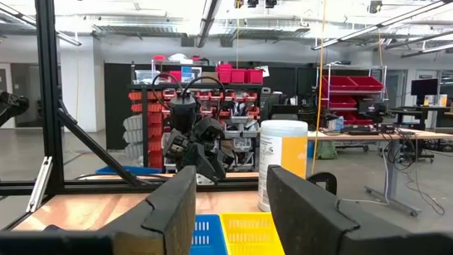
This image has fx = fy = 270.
distance gripper fingertips→the blue tray at (207, 248) (mm)?
About 419 millimeters straight-line.
